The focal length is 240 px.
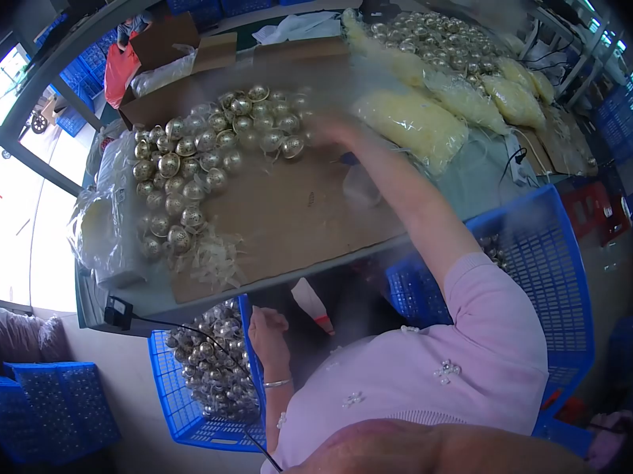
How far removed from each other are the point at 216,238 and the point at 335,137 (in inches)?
12.35

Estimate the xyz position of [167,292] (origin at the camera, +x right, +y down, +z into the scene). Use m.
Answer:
(-0.337, 0.126, 0.468)

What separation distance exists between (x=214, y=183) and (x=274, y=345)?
355 mm

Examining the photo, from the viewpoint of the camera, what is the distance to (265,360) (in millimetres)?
395

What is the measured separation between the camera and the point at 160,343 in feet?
2.660

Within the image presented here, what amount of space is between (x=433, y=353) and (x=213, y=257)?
1.397 feet

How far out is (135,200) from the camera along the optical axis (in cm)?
48.0

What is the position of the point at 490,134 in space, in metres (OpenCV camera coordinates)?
(0.541, -0.317, 0.561)

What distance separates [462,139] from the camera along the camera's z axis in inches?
21.24

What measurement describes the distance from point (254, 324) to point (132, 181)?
457 mm

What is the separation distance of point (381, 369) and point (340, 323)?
1.243 feet

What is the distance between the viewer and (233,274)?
1.548ft

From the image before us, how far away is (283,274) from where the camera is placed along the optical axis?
19.32 inches

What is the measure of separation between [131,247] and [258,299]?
0.378 meters

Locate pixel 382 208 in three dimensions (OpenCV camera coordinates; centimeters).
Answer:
(13.6, -5.9, 48.7)

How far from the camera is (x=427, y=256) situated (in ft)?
0.983

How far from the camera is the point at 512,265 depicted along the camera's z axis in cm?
73.3

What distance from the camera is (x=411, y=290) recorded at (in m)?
0.866
